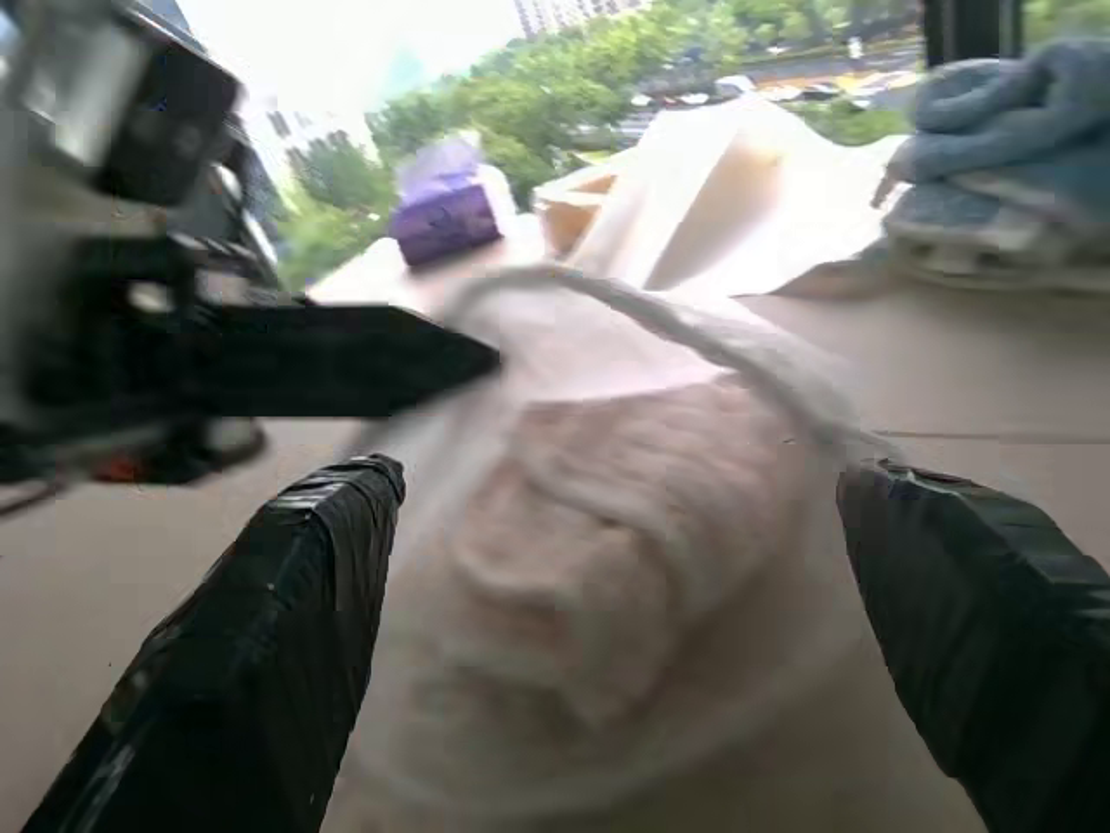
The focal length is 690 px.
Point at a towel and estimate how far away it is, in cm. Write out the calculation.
Pixel: (1003, 209)
Edges: (994, 61), (994, 288)
Span in the image = 288 - 61 = 227 px
Physical span ≈ 10.3 cm
Depth = focal length · physical span / span in the image = 690 · 10.3 / 227 = 31.3 cm
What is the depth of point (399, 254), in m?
0.73
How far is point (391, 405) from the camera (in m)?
0.17
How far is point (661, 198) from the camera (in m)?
0.45
